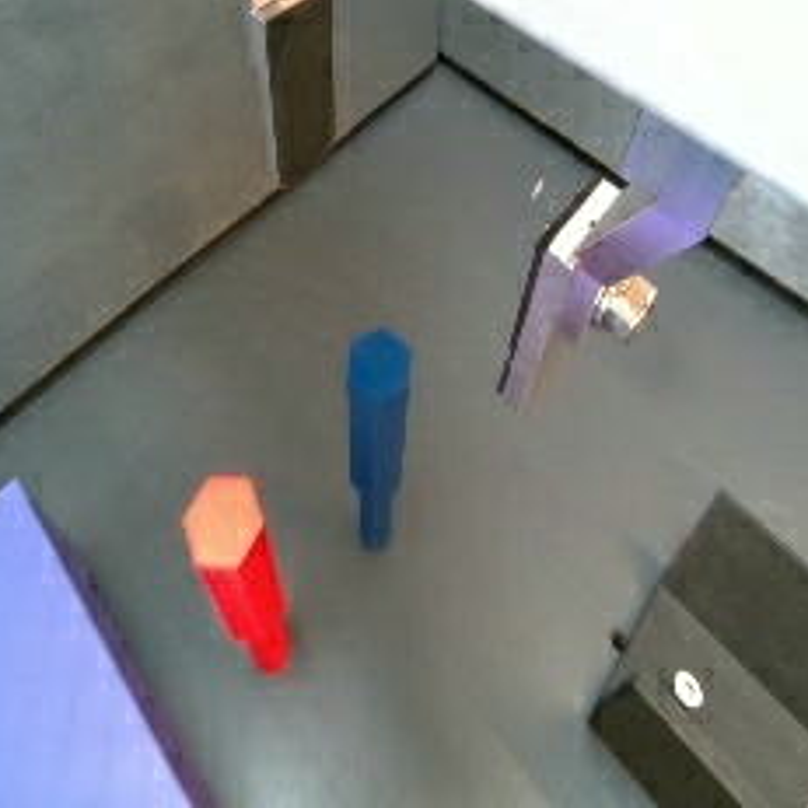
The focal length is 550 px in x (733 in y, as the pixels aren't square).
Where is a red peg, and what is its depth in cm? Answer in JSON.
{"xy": [229, 543], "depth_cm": 14.8}
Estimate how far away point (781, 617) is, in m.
0.215
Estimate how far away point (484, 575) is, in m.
0.248
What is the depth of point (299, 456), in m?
0.275
